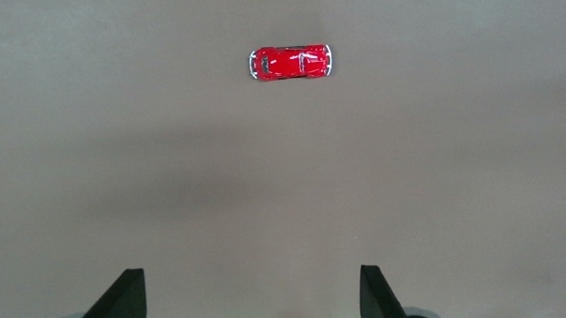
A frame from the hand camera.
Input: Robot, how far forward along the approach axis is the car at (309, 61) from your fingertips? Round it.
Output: 37 centimeters
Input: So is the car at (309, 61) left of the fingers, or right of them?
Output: right
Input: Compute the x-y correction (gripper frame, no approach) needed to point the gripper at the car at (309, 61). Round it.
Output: right by 5 centimeters, up by 14 centimeters
